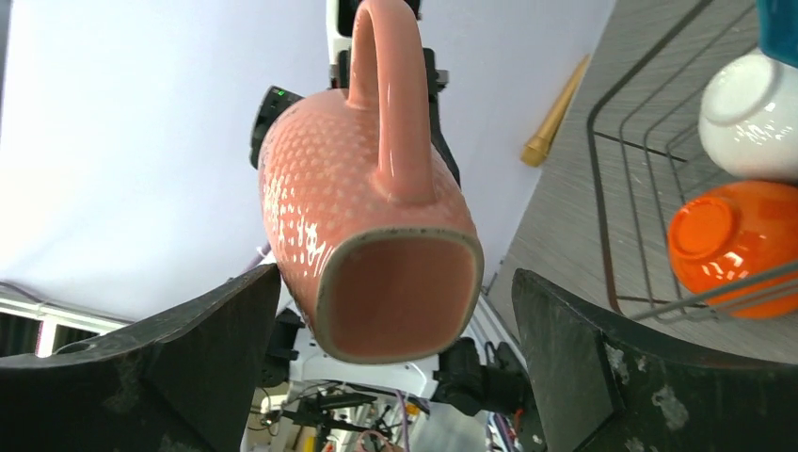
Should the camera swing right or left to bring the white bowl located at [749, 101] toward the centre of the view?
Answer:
Right
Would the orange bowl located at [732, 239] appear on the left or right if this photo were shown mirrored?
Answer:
Left
